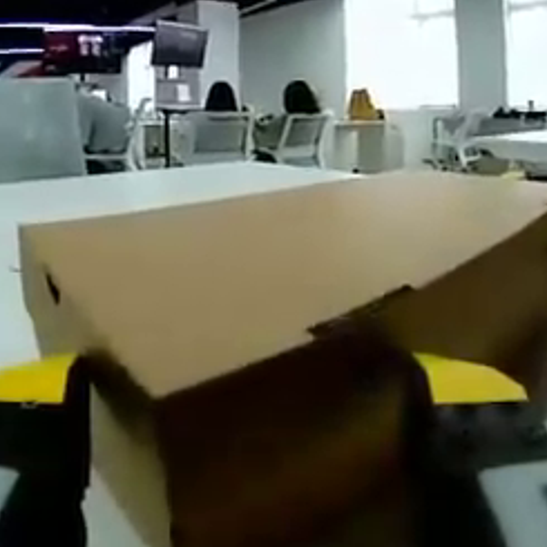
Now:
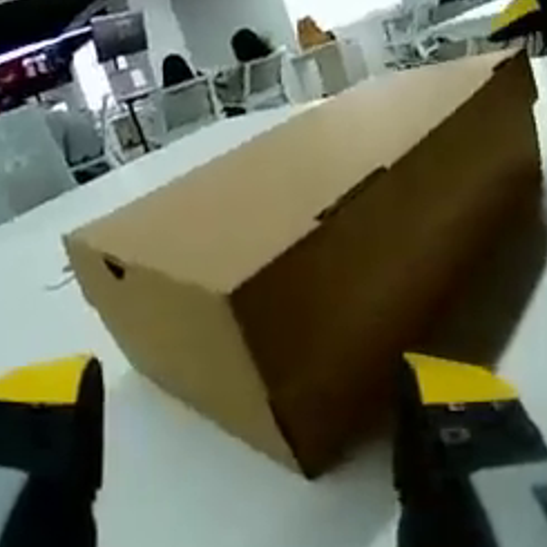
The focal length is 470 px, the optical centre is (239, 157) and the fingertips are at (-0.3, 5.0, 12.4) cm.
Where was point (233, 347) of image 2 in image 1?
[155, 449]
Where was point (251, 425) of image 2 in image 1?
[147, 518]
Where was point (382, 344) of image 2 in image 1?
[347, 492]
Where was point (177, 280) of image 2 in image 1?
[107, 345]
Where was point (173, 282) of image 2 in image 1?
[101, 343]
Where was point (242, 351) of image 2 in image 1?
[156, 462]
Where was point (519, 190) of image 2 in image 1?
[536, 331]
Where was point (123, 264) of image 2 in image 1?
[61, 289]
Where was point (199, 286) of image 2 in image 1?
[128, 372]
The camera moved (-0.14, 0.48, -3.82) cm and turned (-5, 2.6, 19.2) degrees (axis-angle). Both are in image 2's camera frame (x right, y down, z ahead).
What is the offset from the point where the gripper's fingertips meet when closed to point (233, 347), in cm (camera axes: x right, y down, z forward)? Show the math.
In image 1: (155, 449)
Lens distortion: too large to triangulate
Estimated depth ≈ 13.9 cm
Right of the camera ≈ -0.2 cm
Down from the camera ≈ 5.9 cm
From the fingertips = (right, down, depth) - fingertips = (-0.2, 5.9, 13.9) - (-0.3, 5.0, 12.4) = (0.1, 0.9, 1.5) cm
Between the fingers? maybe
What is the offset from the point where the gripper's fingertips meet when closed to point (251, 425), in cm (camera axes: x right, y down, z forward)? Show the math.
In image 1: (147, 518)
Lens distortion: too large to triangulate
Estimated depth ≈ 16.2 cm
Right of the camera ≈ 0.5 cm
Down from the camera ≈ 10.4 cm
From the fingertips = (right, down, depth) - fingertips = (0.5, 10.4, 16.2) - (-0.3, 5.0, 12.4) = (0.8, 5.4, 3.8) cm
Between the fingers? no
